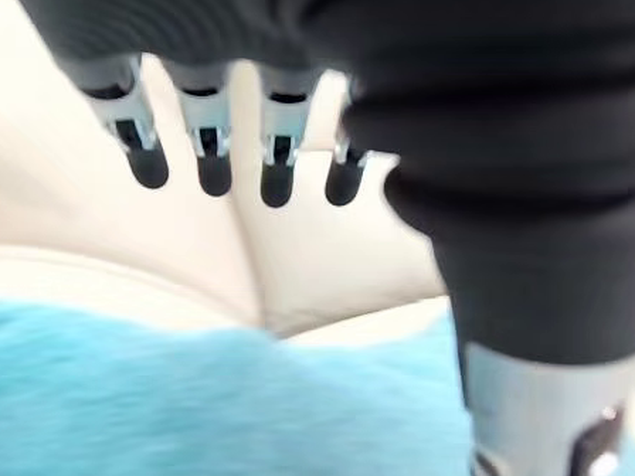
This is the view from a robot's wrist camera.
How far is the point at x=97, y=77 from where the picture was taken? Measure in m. 0.094 m
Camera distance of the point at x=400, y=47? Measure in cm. 5.4 cm
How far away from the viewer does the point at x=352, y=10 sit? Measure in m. 0.055 m
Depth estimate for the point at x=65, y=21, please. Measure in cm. 7.6 cm
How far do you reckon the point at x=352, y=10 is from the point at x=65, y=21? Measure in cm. 5.4 cm
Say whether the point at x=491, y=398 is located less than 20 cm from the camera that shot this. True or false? true
